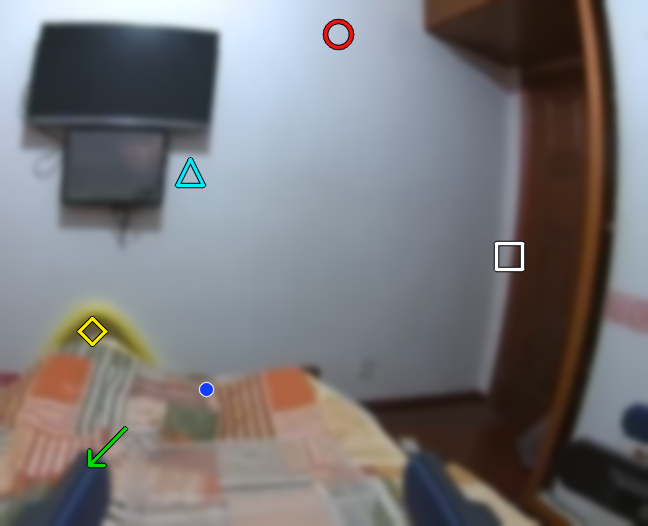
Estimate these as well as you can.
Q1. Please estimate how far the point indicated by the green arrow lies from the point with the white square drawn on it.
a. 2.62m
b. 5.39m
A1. a

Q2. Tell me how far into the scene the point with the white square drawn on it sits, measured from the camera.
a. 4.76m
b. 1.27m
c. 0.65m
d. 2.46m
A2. d

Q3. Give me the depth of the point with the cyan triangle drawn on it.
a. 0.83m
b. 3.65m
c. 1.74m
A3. c

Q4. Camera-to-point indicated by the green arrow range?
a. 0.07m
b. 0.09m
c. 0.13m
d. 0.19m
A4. b

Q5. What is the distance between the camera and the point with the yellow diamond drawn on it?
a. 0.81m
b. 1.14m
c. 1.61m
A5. c

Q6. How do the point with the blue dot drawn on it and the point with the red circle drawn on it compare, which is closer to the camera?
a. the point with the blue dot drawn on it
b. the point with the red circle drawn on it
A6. a

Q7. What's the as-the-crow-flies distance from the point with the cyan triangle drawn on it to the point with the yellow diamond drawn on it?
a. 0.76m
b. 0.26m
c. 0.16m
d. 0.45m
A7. a

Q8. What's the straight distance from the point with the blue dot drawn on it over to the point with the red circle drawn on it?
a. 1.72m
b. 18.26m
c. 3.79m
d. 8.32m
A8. a

